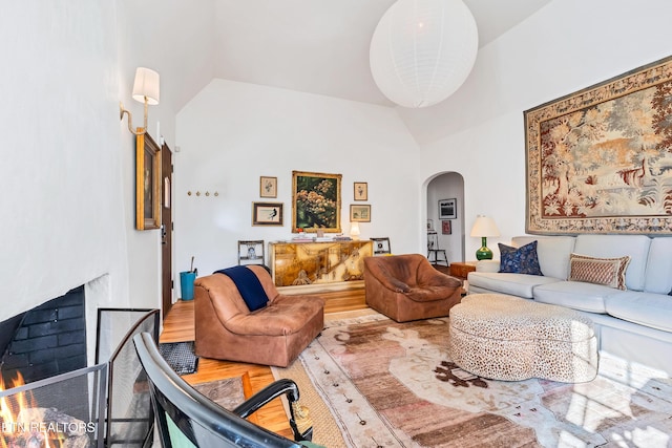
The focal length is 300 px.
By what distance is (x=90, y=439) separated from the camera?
1015mm

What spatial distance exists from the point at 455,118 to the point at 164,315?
5404mm

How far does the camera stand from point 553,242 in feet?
12.3

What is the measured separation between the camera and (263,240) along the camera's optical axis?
5.34 metres

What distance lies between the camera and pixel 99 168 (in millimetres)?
1510

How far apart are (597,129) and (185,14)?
458cm

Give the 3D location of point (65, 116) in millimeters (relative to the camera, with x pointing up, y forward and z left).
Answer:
(406, 1151, 1026)

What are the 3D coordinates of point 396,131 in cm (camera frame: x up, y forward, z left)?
(196, 643, -128)

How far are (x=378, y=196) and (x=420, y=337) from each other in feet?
12.2

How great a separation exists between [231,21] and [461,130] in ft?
13.2

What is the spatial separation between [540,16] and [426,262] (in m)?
3.20

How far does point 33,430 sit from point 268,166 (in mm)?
4876

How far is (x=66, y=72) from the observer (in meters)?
1.17

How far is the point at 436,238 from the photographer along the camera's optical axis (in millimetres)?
8625

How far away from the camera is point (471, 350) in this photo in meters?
2.23

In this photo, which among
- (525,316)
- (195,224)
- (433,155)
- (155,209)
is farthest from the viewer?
(433,155)

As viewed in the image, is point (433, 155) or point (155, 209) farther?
point (433, 155)

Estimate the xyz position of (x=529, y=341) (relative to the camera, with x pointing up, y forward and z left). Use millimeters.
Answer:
(-829, 2139, -1365)

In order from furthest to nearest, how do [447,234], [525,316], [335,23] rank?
[447,234] > [335,23] > [525,316]

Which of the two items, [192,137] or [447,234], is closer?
[192,137]

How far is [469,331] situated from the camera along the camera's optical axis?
2.26 meters

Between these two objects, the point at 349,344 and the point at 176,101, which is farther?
the point at 176,101

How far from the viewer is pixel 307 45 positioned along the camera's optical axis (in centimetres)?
427
